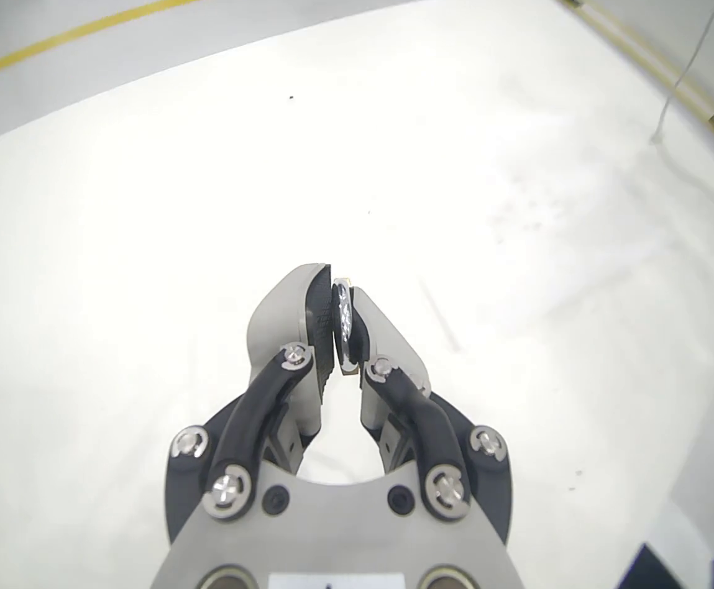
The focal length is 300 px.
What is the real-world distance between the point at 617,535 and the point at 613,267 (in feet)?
0.80

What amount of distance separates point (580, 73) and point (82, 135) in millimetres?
619

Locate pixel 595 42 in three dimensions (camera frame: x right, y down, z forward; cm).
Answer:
(40.1, -42.2, 46.4)

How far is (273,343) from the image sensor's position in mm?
94

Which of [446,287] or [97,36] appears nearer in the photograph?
[446,287]

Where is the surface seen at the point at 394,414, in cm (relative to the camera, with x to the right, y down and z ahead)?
(1.0, 3.2, 7.9)

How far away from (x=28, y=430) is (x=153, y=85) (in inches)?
11.79

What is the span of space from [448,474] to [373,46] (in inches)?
16.73

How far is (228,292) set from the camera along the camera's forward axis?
217mm

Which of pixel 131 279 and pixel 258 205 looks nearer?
pixel 131 279

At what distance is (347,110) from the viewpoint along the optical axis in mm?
296

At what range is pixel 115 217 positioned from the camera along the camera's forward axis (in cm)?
21.5

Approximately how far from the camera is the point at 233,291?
0.22m

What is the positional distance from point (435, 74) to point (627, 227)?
27.9 centimetres

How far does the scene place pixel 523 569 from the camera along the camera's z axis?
0.664 ft

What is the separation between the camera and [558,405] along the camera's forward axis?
0.25 m

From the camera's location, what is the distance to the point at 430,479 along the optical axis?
6.0cm

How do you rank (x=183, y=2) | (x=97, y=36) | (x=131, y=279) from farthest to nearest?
(x=183, y=2) → (x=97, y=36) → (x=131, y=279)

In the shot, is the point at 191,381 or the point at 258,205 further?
the point at 258,205

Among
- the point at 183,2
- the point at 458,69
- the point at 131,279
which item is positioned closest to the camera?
the point at 131,279

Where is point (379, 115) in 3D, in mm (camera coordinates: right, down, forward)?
(24, -183, 302)

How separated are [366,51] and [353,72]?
0.04 metres

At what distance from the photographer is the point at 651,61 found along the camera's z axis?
181.9 centimetres
